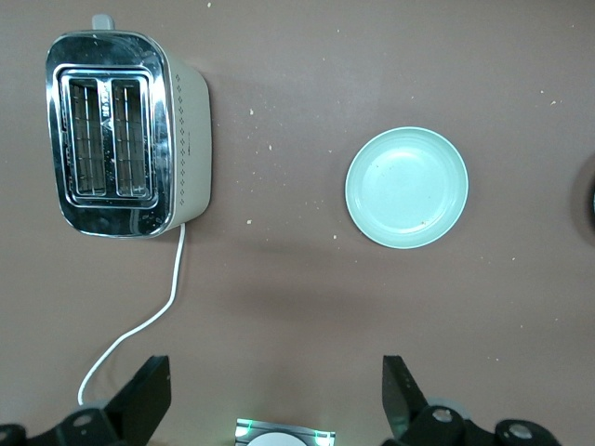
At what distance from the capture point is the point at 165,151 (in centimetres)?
43.4

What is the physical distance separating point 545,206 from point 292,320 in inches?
18.80

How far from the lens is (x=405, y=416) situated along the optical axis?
116 mm

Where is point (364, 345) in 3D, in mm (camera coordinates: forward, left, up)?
(665, -119, -219)

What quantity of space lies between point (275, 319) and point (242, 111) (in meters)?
0.372

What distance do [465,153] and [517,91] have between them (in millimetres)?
123

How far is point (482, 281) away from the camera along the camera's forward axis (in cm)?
63.1

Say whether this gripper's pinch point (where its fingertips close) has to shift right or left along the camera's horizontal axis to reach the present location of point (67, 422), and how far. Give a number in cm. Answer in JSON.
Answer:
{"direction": "left", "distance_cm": 5.7}

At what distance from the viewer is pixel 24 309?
2.250 ft

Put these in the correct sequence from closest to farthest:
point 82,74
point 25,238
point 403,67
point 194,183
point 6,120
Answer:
point 82,74 < point 194,183 < point 403,67 < point 6,120 < point 25,238

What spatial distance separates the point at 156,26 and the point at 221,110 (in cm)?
16.7

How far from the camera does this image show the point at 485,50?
560 millimetres

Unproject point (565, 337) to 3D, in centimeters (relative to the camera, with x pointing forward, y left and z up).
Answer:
(64.3, -47.8, -20.0)

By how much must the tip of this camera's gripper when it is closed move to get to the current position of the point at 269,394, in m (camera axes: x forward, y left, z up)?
(0.530, 0.050, -0.262)

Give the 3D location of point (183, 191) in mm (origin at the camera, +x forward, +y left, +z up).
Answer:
(481, 156, 47)

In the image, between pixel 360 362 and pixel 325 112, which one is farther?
pixel 360 362

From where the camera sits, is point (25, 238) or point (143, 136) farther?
point (25, 238)

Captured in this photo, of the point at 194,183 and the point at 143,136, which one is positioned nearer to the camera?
the point at 143,136

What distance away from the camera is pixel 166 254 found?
649mm

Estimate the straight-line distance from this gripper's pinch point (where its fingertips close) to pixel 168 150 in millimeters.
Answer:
345

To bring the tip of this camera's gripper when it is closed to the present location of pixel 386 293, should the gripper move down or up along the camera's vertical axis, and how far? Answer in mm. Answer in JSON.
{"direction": "down", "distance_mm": 56}

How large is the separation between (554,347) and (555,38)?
522 millimetres

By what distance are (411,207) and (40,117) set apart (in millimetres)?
653

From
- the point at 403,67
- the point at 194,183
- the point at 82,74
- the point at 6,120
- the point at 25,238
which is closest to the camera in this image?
the point at 82,74

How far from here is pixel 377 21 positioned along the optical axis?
560mm

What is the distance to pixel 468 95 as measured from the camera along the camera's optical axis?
57.4 centimetres

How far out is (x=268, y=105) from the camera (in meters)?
0.592
